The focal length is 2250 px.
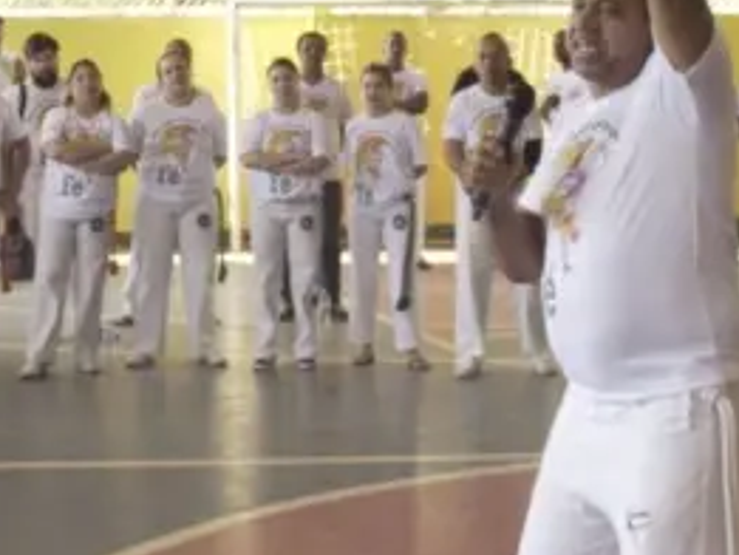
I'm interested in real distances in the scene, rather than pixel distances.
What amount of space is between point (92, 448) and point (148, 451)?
0.32 metres

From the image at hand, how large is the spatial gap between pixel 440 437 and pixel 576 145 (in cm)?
675

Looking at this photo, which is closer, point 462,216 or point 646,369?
point 646,369

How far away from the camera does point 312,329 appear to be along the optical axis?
46.0ft

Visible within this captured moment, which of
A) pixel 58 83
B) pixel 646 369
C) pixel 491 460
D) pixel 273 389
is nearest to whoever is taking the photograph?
pixel 646 369

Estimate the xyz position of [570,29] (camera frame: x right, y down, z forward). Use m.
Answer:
(0.41, -0.50, 4.59)

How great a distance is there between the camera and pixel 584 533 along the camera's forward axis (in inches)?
181

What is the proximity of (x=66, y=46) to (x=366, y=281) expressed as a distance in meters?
9.67

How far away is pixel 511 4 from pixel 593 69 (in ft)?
62.3

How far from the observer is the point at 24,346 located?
1512 cm

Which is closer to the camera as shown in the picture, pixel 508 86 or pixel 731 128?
pixel 731 128

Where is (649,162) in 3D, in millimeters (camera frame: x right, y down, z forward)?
(554, -228, 4509)

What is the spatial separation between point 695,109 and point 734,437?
65cm

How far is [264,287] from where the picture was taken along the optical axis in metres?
13.9

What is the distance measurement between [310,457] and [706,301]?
629 cm

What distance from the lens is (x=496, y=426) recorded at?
11692mm

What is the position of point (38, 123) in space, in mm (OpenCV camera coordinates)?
(-2332, -1085, 15759)

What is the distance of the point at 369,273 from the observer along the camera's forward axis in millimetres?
14177

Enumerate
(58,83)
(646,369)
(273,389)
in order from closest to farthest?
(646,369)
(273,389)
(58,83)

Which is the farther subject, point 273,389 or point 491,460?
point 273,389

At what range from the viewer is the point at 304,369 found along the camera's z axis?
13.9 m

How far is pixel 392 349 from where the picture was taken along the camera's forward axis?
15.0 meters

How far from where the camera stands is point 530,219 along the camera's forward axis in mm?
4816
